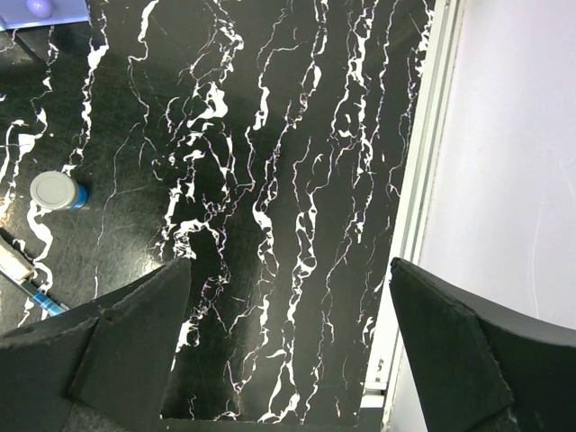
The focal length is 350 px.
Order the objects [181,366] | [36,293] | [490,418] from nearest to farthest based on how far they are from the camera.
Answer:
[490,418], [36,293], [181,366]

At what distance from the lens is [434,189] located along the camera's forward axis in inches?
20.16

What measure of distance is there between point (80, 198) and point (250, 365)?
256mm

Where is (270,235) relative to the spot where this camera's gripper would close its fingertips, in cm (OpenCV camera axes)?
(-2.3, -0.1, 26.6)

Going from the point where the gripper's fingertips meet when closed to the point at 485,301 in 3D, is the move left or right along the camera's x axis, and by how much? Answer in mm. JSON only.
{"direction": "right", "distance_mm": 55}

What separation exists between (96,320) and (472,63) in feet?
1.88

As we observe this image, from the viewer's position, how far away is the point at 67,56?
0.35 m

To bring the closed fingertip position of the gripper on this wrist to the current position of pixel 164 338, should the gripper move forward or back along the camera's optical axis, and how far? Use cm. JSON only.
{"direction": "back", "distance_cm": 3.0}

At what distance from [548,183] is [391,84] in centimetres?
22.2

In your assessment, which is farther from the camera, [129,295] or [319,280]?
[319,280]

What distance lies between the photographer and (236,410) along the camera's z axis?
403 millimetres

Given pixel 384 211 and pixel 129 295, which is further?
pixel 384 211

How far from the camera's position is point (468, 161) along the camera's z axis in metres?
0.47

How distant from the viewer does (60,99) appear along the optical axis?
346 mm

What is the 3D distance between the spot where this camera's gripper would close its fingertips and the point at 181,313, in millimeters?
47

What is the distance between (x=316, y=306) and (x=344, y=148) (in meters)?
0.20

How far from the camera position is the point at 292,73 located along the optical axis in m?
0.42

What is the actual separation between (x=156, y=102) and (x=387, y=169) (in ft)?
0.96

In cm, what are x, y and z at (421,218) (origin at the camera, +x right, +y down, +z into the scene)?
(18.6, -0.2, 50.3)

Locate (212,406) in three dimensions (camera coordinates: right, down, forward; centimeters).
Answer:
(-8.9, 21.0, 39.4)

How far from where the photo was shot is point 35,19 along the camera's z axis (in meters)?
0.34

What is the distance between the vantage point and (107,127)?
359 mm

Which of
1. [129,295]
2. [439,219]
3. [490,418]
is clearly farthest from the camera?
[439,219]

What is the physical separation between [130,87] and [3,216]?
0.17 metres

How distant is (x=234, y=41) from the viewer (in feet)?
1.32

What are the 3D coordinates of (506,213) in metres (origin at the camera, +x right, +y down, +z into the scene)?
(0.251, -0.007, 0.409)

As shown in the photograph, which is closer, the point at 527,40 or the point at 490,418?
the point at 490,418
